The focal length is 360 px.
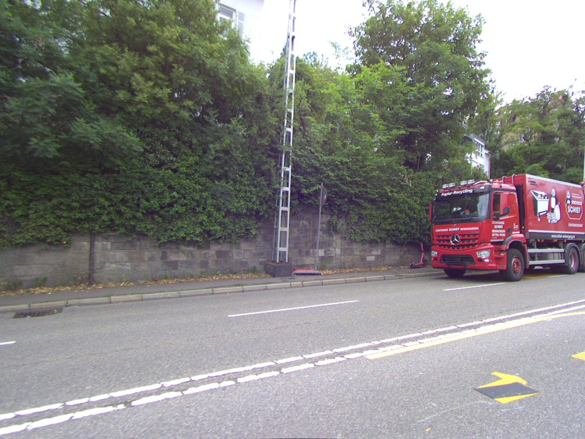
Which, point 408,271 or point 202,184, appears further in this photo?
point 408,271

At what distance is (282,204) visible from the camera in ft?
40.1

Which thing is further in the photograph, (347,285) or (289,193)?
(289,193)

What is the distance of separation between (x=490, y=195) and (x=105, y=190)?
13007 millimetres

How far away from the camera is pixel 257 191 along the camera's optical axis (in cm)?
1162

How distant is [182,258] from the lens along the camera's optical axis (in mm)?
10751

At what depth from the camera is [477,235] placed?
1190 cm

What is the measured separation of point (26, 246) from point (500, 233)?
13.5 m

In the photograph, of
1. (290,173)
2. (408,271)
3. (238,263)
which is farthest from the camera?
(408,271)

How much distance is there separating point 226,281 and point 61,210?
449 centimetres

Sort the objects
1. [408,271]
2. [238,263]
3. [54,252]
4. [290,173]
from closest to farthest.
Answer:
1. [54,252]
2. [238,263]
3. [290,173]
4. [408,271]

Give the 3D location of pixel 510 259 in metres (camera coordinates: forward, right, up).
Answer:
(11.69, 7.22, -1.28)

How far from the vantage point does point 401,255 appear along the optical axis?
15.5 m

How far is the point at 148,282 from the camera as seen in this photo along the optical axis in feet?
32.6

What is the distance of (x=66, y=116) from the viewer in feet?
28.8

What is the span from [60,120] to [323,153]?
27.2 feet

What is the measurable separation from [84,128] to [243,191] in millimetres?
4540

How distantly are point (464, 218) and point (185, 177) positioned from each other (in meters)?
9.32

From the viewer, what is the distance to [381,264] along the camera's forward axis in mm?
14780

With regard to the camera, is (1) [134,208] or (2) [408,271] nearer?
(1) [134,208]

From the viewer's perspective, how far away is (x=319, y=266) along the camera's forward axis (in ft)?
42.9

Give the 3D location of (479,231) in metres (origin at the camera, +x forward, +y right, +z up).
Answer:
(11.90, 6.29, -0.39)

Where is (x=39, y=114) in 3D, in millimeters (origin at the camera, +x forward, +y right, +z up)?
(8306, -5710, 2281)
